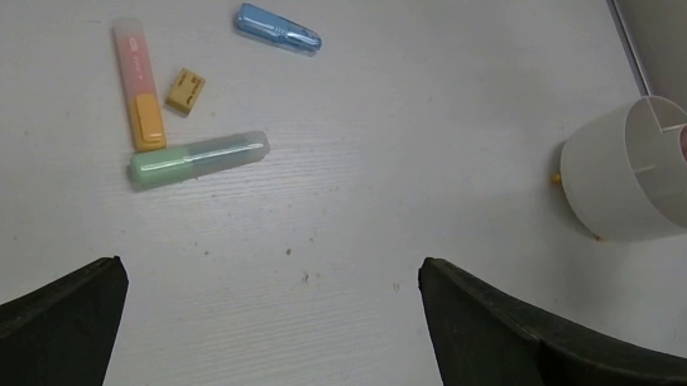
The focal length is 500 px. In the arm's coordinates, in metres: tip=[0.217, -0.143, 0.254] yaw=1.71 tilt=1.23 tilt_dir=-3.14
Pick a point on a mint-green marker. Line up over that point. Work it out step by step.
Mint-green marker: pixel (171, 165)
Where the gripper would land: (166, 332)
Offset right in the image ≈ -0.009 m
Offset up in the image ≈ 0.125 m
Image right, in the arm's axes = (cos(yaw), sin(yaw)) = (cos(1.71), sin(1.71)) = (-0.139, 0.990)
Image up, in the arm's axes = (-sin(yaw), cos(yaw)) = (-0.990, -0.139)
Move = offset right · image right + offset up · image up = -0.009 · (-0.139, 0.990) + 0.125 · (-0.990, -0.139) = (-0.122, -0.026) m
Goal = tip + move = (0.217, -0.143) + (-0.122, -0.026) = (0.095, -0.169) m
Length of the move = √((-0.122)² + (-0.026)²) = 0.125 m
Lined up before the move (within 0.02 m)? 0.125 ≥ 0.02, so no
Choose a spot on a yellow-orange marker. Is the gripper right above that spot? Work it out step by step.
Yellow-orange marker: pixel (129, 33)
Where the gripper would land: (166, 332)
Offset right in the image ≈ -0.052 m
Offset up in the image ≈ 0.237 m
Image right, in the arm's axes = (cos(yaw), sin(yaw)) = (cos(1.71), sin(1.71)) = (-0.139, 0.990)
Image up, in the arm's axes = (-sin(yaw), cos(yaw)) = (-0.990, -0.139)
Move = offset right · image right + offset up · image up = -0.052 · (-0.139, 0.990) + 0.237 · (-0.990, -0.139) = (-0.227, -0.084) m
Goal = tip + move = (0.217, -0.143) + (-0.227, -0.084) = (-0.010, -0.227) m
Length of the move = √((-0.227)² + (-0.084)²) = 0.242 m
Lined up (within 0.02 m)? 0.242 ≥ 0.02, so no
